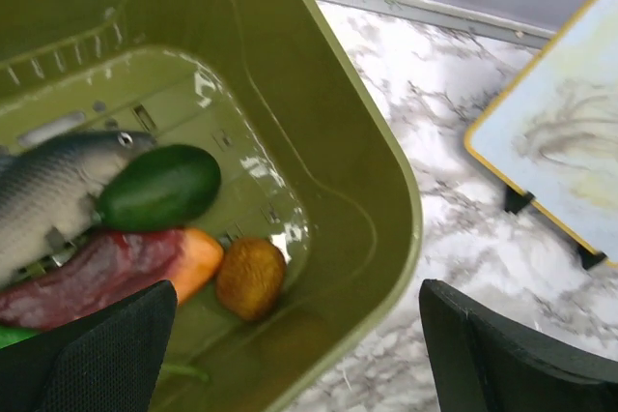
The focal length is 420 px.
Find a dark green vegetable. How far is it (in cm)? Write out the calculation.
Pixel: (161, 192)
Endpoints: (95, 205), (220, 174)
Size in pixels = sqrt((220 - 95)^2 + (205 - 174)^2) = 129 px
Actual size: about 8.9 cm
Distance = focal length * actual size / size in pixels = 420 * 8.9 / 129 = 29.0 cm
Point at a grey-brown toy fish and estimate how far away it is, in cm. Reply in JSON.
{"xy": [16, 207], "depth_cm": 26.7}
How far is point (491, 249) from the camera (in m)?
0.51
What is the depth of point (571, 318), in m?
0.55
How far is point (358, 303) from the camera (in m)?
0.27
